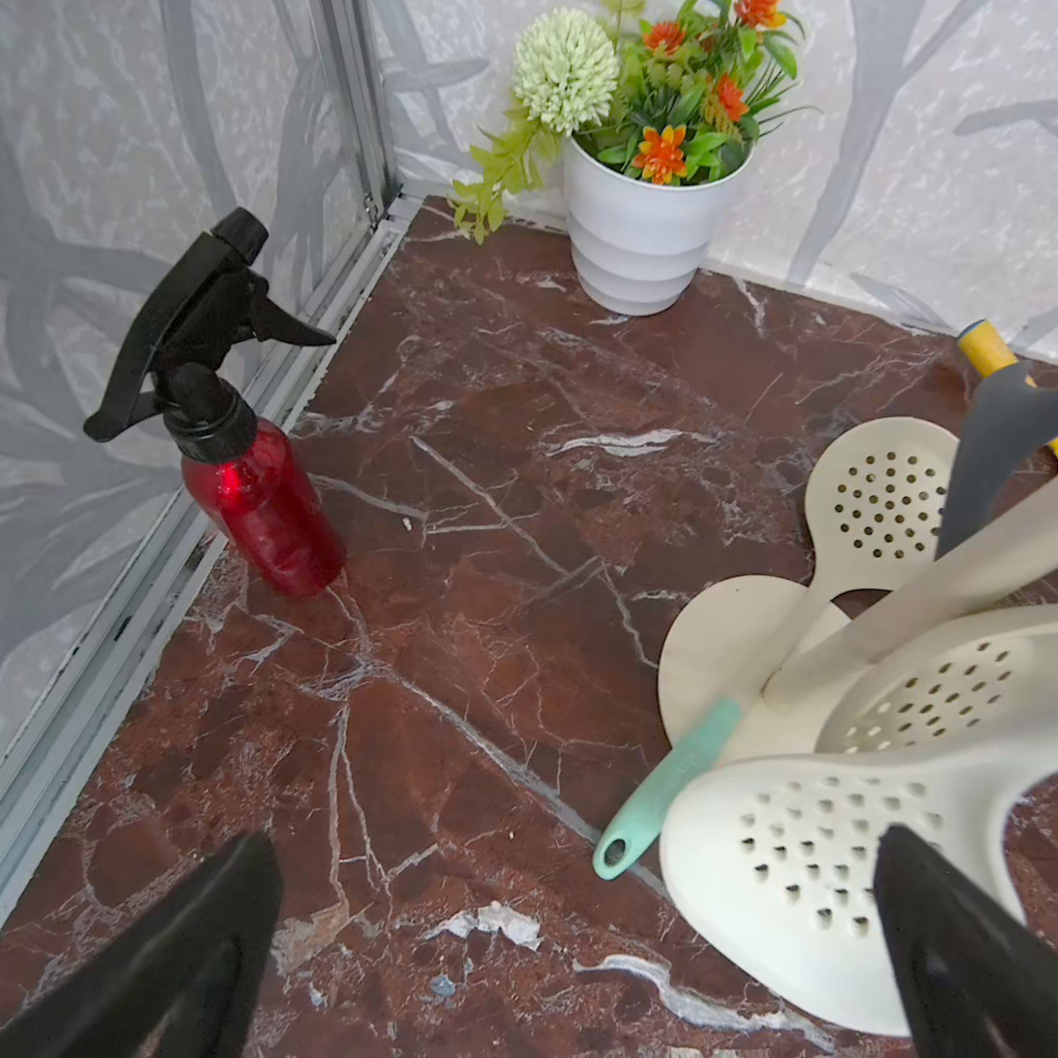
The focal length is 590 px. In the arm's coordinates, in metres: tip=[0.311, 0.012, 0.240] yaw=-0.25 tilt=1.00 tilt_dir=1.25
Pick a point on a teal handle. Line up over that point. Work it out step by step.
Teal handle: at (638, 821)
Spot straight below the gripper: (524, 882)
Gap right in the image ~ 0.056 m
Gap up in the image ~ 0.025 m
Image right, in the arm's axes = (cos(yaw), sin(yaw)) = (cos(-0.25), sin(-0.25)) = (0.969, -0.247)
Image up, in the arm's axes = (-sin(yaw), cos(yaw)) = (0.247, 0.969)
Move = gap right * image right + gap up * image up = 0.056 * (0.969, -0.247) + 0.025 * (0.247, 0.969) = (0.060, 0.010) m
Goal = tip + move = (0.311, 0.012) + (0.060, 0.010) = (0.371, 0.022) m
Distance to move = sqrt(0.060**2 + 0.010**2) = 0.061 m
Lined up before moving (within 0.02 m)? 0.061 >= 0.02, so no
